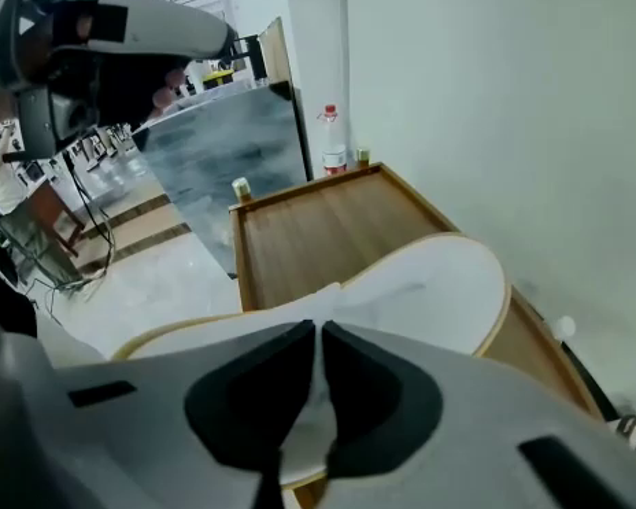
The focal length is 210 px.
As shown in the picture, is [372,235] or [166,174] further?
[166,174]

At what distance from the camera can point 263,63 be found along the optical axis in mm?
559

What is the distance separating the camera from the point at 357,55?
0.417 metres

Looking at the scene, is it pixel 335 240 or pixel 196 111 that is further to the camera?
pixel 196 111

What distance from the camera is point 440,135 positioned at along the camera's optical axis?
356 mm

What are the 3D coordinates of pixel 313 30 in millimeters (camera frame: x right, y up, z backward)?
(-17, 613, -369)

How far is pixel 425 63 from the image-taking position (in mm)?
278

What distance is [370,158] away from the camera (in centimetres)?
63.3

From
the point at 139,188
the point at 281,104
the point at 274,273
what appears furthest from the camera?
the point at 139,188

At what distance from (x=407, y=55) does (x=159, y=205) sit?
1849 mm

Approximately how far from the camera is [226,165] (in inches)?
24.48

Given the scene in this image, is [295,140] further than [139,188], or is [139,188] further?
[139,188]

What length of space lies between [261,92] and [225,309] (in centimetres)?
94.1

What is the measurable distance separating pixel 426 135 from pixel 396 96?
0.425 feet

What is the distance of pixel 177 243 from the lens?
1268mm

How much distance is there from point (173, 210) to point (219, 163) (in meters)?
1.082

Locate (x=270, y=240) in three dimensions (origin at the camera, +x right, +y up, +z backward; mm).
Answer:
(-70, 19, -301)

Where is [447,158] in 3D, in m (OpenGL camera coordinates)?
(0.288, 0.203, -0.374)

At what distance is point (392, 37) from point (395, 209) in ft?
1.365

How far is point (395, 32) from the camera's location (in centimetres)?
27.8

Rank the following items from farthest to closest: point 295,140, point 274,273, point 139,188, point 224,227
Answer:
1. point 139,188
2. point 224,227
3. point 295,140
4. point 274,273

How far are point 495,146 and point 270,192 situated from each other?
2.373 feet

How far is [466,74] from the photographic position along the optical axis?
0.226 meters
